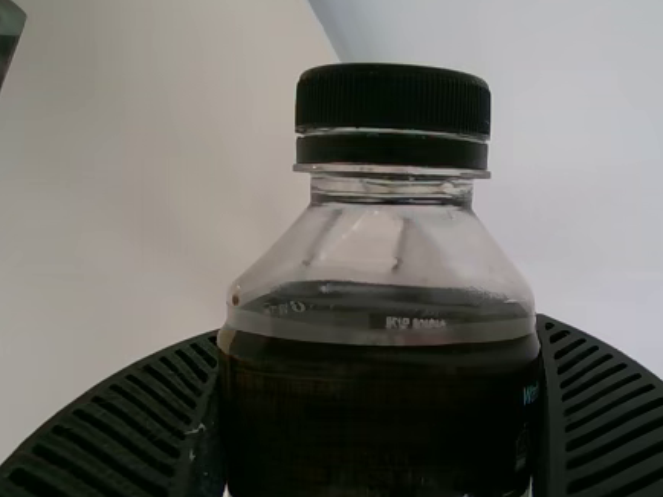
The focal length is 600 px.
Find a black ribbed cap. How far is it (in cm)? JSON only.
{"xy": [440, 101], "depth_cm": 10.2}
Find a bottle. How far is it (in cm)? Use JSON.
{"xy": [379, 341], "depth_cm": 9.4}
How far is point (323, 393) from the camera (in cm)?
9.4
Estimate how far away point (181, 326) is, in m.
0.444
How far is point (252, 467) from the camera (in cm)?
10.2
